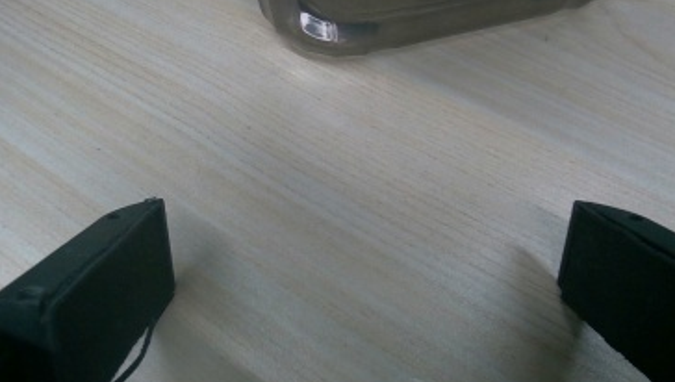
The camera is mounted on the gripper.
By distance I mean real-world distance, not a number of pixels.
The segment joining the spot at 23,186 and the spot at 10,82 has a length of 1.6 in.
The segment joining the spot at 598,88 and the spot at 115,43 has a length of 6.1 in.
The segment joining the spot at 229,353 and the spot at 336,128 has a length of 2.6 in.
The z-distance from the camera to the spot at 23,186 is 4.2 in.
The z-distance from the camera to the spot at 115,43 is 5.2 in.
